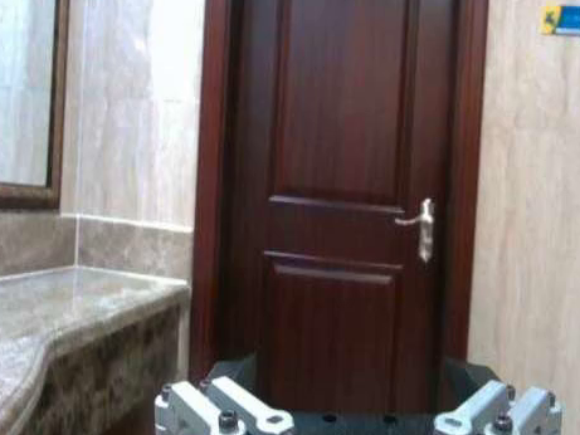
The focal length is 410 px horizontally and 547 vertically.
Which is nearer to the camera, would you say: the spot at <78, 355> or the spot at <527, 54>? I'd say the spot at <78, 355>.
How far off is the spot at <11, 322> from whoever took this picture? About 0.739 meters.
Note to self: check how much farther the spot at <350, 342> is from the camera than the spot at <19, 231>. 0.179 meters more distance.
Is it the spot at <256, 297> or the spot at <507, 351> that's closer to the camera? The spot at <507, 351>, it seems.
